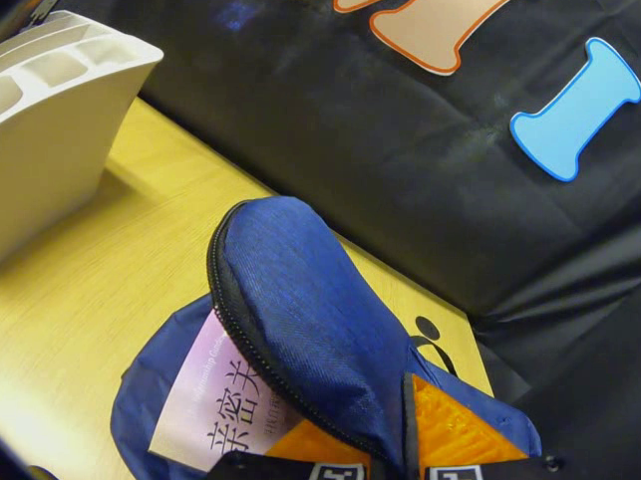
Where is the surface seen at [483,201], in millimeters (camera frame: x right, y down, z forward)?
(267, -74, 477)

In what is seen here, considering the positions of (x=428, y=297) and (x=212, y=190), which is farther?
(x=428, y=297)

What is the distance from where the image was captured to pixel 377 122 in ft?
1.48

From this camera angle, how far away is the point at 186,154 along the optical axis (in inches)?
19.73

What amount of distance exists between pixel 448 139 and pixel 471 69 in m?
0.14

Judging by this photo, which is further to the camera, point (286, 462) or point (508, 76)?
point (508, 76)

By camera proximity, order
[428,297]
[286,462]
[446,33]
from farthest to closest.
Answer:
[428,297] > [446,33] > [286,462]

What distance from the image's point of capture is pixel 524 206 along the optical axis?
1.519ft

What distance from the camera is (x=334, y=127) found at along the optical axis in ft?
1.54

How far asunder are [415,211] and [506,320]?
36.6cm

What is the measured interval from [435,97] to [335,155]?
0.19 m

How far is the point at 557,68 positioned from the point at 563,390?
0.83m

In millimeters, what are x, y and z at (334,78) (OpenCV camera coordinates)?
(7, -275, 427)

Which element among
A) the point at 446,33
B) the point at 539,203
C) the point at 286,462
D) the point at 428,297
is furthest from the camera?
the point at 428,297

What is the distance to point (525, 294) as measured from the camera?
0.55 metres

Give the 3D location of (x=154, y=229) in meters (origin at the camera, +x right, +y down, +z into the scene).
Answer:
(-0.203, -0.014, 0.348)

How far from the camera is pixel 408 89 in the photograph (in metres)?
0.41

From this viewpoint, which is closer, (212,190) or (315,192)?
(212,190)

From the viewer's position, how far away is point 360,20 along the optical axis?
369 mm

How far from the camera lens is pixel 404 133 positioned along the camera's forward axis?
0.45 meters

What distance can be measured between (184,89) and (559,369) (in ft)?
3.64

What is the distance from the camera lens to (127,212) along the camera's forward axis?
33.5 centimetres

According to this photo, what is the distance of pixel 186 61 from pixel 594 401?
119.2cm
